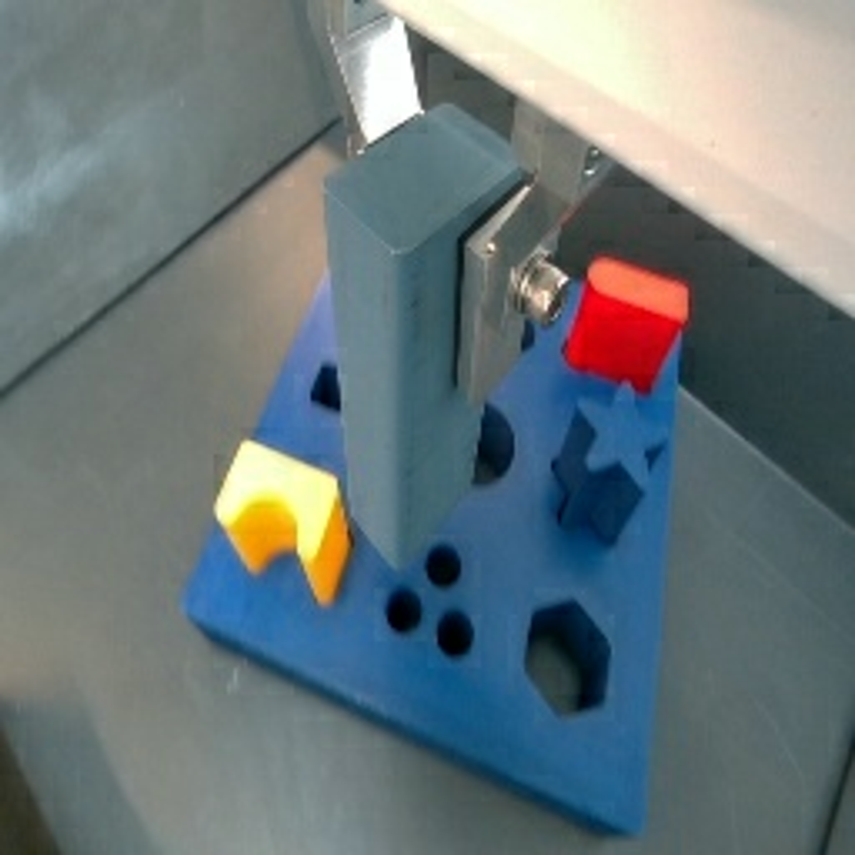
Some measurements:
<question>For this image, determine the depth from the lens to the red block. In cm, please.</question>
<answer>28.0 cm</answer>
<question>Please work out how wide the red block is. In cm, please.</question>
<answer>5.1 cm</answer>
